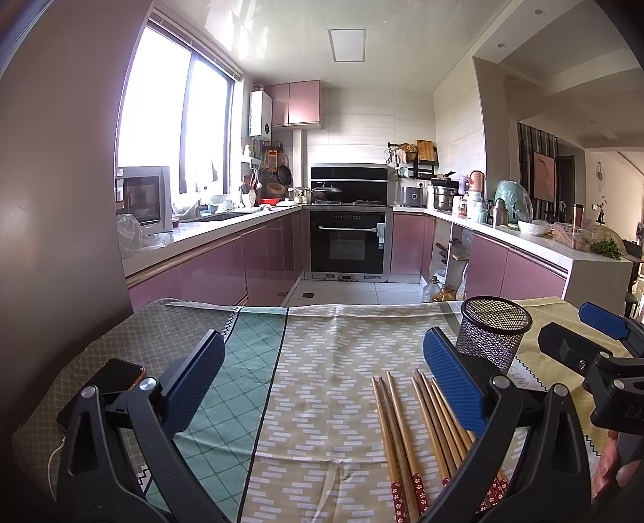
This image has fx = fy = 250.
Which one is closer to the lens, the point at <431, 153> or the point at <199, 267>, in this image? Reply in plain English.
The point at <199, 267>, by the look of it.

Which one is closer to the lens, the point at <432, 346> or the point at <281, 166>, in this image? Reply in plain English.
The point at <432, 346>, by the look of it.

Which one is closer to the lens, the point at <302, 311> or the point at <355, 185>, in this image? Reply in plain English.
The point at <302, 311>, by the look of it.

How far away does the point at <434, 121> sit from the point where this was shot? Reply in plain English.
Approximately 2.51 meters.

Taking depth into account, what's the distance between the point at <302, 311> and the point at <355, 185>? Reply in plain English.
Somewhere around 2.50 meters.

